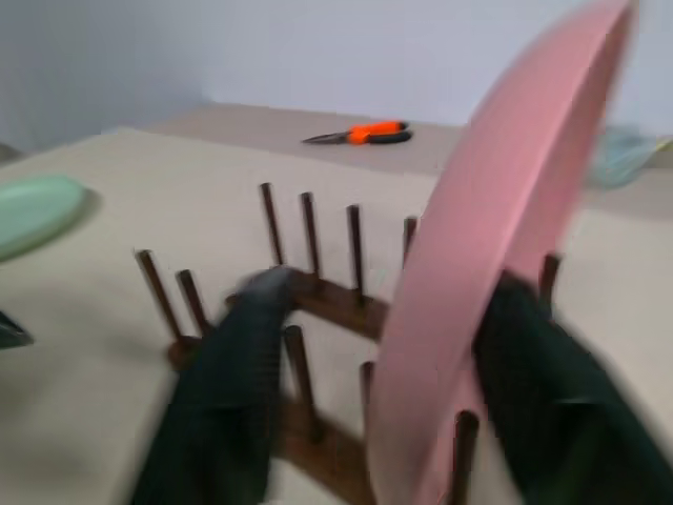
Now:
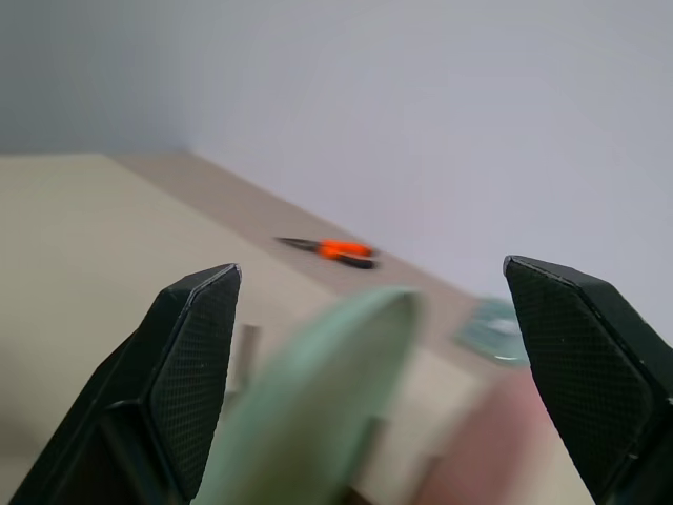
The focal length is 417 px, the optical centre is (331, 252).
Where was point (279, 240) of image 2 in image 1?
[308, 142]
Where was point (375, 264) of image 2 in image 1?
[410, 134]
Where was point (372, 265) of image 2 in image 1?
[408, 136]
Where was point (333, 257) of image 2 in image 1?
[366, 140]
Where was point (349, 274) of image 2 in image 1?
[387, 150]
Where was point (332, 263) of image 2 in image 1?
[367, 147]
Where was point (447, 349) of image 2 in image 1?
hidden
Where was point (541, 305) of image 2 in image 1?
on the gripper
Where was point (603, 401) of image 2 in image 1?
on the gripper
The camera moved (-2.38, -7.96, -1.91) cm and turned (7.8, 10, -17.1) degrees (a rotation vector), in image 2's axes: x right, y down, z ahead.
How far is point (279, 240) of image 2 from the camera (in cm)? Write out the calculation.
Match in image 1: (308, 142)
Lens distortion: small
Corrected for the turn = (308, 142) rotated by (-7.8, -10, 17.1) degrees = (261, 186)
Disparity in y = 186 − 240 = -54 px
Pixels from centre = 186 − 252 = -66 px
Depth = (focal length × move down − pixels from centre × move ahead) / disparity = (417 × (-7.96) − (-66) × (-1.91)) / (-54) = (-3319.32 − 126.06) / (-54) = -3445.38 / (-54) = 63.8 cm
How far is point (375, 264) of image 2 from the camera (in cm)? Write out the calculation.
Match in image 1: (410, 134)
Lens distortion: small
Corrected for the turn = (410, 134) rotated by (-7.8, -10, 17.1) degrees = (358, 211)
Disparity in y = 211 − 264 = -53 px
Pixels from centre = 211 − 252 = -41 px
Depth = (focal length × move down − pixels from centre × move ahead) / disparity = (417 × (-7.96) − (-41) × (-1.91)) / (-53) = (-3319.32 − 78.31) / (-53) = -3397.63 / (-53) = 64.1 cm
